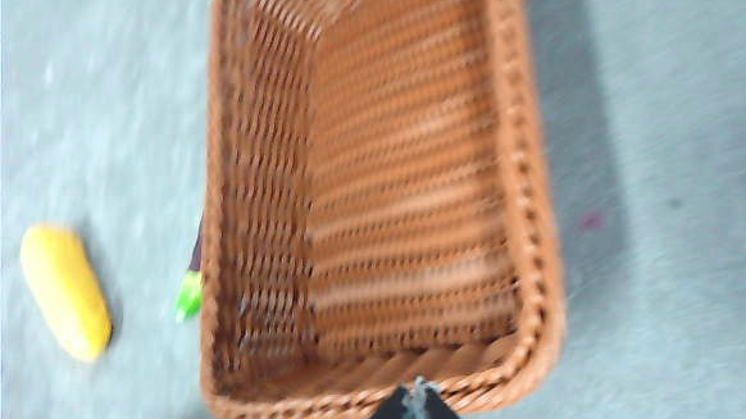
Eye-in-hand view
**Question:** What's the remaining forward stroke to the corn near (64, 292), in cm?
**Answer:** 28.7 centimeters

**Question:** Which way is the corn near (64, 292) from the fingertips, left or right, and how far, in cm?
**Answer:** 26.4 centimeters to the left

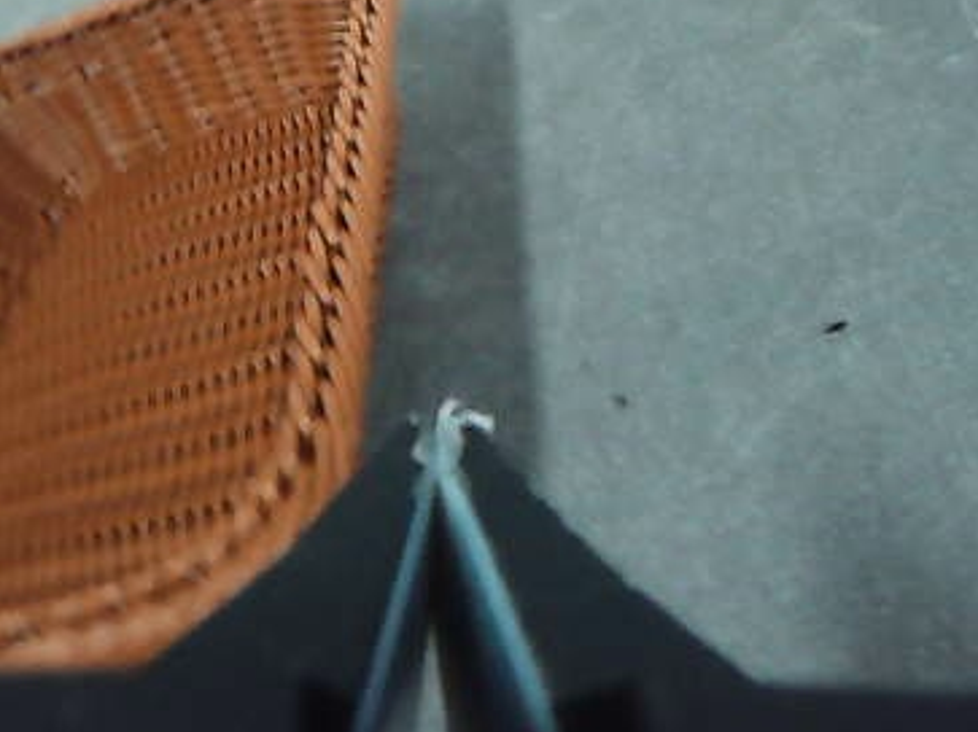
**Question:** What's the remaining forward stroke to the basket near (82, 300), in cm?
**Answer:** 25.0 centimeters

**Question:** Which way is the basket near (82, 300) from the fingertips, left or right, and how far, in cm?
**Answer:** 12.1 centimeters to the left

